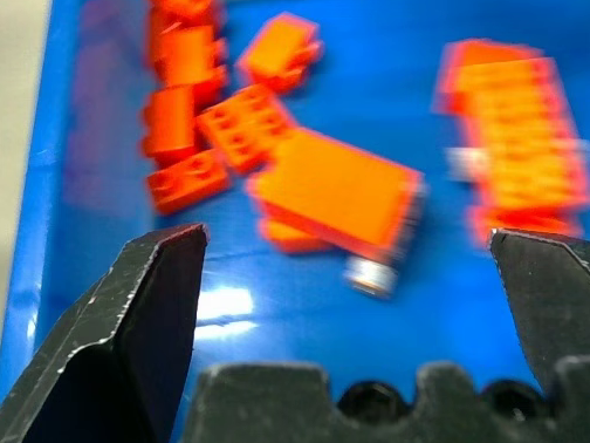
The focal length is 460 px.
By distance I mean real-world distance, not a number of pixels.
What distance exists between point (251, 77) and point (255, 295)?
0.096 metres

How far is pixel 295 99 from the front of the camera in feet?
0.664

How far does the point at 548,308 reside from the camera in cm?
7.6

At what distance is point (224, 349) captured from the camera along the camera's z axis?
16.1 centimetres

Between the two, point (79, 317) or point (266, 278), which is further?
point (266, 278)

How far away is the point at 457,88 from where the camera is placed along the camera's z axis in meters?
0.183

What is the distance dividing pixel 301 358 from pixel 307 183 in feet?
0.195

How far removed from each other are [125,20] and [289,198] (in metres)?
0.104

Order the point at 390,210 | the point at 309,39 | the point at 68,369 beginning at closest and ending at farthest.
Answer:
the point at 68,369, the point at 390,210, the point at 309,39

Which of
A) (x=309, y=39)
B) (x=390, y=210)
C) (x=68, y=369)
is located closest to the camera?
(x=68, y=369)

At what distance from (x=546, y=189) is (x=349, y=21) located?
0.121 metres

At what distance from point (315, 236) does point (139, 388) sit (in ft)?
0.346

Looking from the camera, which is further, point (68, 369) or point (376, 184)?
point (376, 184)

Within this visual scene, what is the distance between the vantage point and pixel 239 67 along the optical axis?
8.45 inches

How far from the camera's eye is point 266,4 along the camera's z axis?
22.9 centimetres

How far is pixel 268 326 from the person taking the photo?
0.162 meters

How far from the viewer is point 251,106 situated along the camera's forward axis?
0.627ft

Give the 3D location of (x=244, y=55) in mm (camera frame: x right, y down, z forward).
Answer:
(-23, -77, 217)

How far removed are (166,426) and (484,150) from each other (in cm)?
14.3

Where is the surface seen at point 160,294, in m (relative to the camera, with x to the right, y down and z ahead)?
(-0.020, 0.011, 0.071)

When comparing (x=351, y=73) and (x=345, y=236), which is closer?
(x=345, y=236)

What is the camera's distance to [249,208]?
0.596 feet

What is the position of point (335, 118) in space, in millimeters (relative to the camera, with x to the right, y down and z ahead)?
(17, -43, 194)
